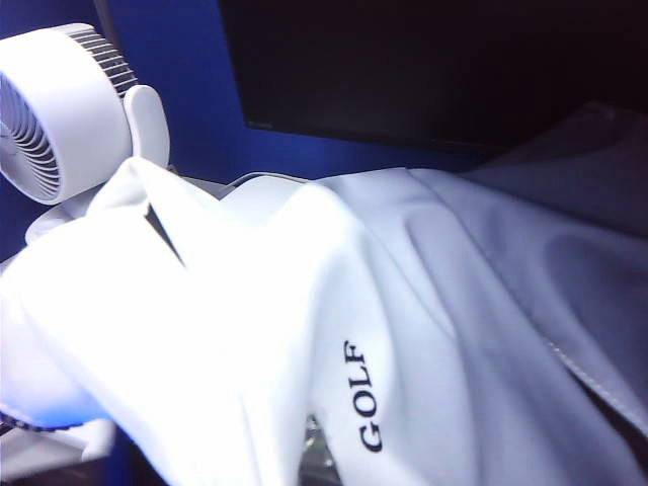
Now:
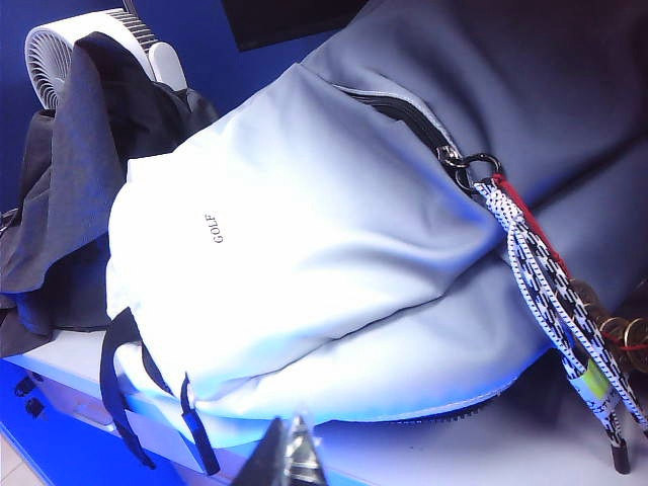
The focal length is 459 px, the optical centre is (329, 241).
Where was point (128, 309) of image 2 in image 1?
out of view
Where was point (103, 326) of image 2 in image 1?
out of view
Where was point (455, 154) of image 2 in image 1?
out of view
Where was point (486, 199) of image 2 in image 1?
out of view
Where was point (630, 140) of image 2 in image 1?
out of view
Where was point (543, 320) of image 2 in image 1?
out of view
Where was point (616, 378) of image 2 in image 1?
out of view
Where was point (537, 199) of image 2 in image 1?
out of view
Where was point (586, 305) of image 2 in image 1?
out of view
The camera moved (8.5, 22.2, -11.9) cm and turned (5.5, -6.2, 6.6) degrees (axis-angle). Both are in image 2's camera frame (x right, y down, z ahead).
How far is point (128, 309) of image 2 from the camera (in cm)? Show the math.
In image 1: out of view, so can't triangulate
Depth by eye ~ 37.5 cm
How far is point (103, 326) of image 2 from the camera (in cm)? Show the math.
In image 1: out of view, so can't triangulate
Depth by eye ~ 46.1 cm
